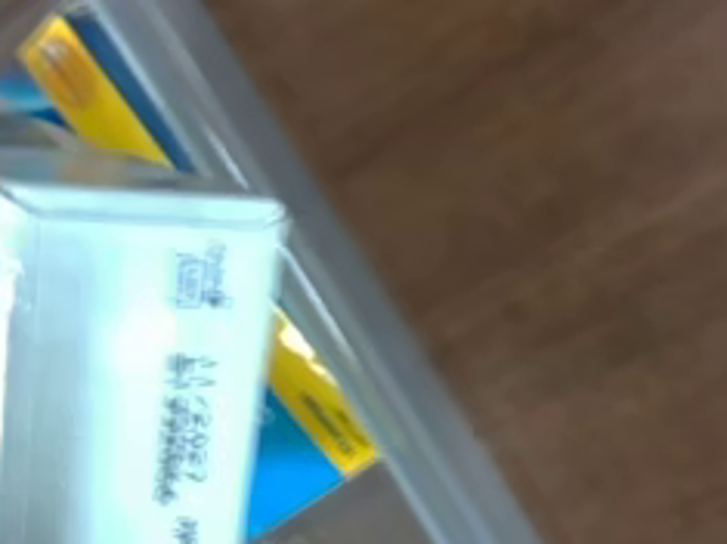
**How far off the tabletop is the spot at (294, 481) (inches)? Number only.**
1.4

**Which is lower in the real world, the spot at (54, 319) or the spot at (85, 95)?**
spot at (85, 95)

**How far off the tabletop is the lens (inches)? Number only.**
9.3

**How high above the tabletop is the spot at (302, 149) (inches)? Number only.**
0.0

